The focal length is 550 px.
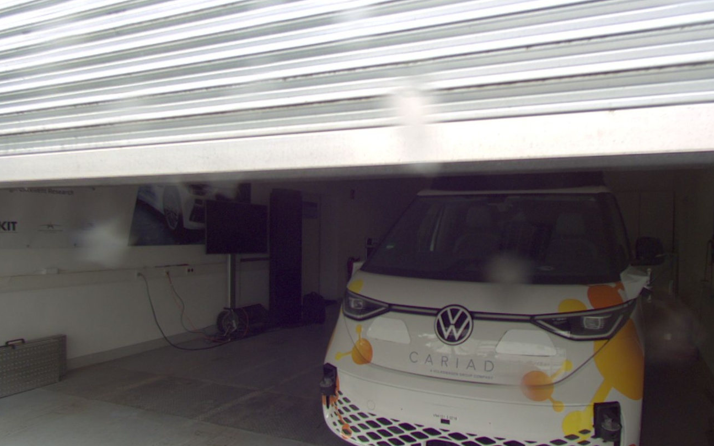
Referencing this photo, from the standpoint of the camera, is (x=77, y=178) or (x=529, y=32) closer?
(x=529, y=32)

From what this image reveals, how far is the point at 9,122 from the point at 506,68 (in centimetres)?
221

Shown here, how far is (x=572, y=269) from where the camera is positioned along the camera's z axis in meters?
3.14

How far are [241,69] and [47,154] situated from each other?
1090 millimetres

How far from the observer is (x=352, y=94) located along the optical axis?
1746mm

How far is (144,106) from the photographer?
2.13 meters

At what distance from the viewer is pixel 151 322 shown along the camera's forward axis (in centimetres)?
674

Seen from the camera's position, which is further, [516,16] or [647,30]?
[516,16]

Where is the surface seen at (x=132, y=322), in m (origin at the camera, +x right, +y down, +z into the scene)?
(-2.64, 1.14, 6.48)

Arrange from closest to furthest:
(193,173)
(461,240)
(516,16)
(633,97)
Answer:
(633,97) < (516,16) < (193,173) < (461,240)

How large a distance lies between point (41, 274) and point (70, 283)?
0.29 meters

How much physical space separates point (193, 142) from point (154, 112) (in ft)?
0.54

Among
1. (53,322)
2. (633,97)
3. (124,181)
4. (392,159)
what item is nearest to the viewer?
(633,97)

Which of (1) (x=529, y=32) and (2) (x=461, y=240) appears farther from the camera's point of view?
(2) (x=461, y=240)

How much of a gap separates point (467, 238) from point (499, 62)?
149 inches

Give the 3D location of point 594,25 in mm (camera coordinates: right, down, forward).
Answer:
(599, -483, 1386)

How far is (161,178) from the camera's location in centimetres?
209

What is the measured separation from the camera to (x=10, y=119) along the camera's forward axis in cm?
242

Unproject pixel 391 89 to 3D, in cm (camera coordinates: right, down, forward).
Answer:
(10, -39, 166)

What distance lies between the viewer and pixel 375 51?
1.43 m

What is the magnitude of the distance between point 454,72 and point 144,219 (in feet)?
4.14

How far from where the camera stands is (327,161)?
1.87 meters

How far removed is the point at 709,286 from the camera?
5.30m
